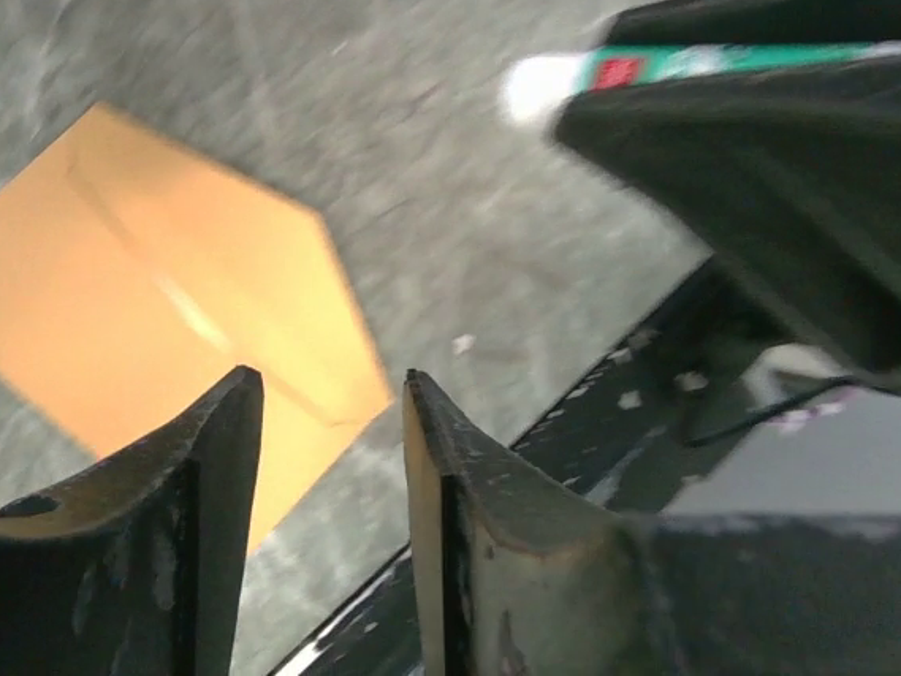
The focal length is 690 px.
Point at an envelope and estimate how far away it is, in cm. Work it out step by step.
Location: (136, 273)
Endpoints: (13, 179), (344, 447)
Span in the image = √((344 − 13)² + (447 − 179)²) = 426 px
Actual span ≈ 21.9 cm
Depth = focal length × actual span / span in the image = 690 × 21.9 / 426 = 35.5 cm
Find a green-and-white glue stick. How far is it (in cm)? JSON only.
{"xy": [710, 59], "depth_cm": 12.8}
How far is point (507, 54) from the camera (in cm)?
40.7
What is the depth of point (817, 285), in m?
0.13
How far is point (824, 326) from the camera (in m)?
0.13
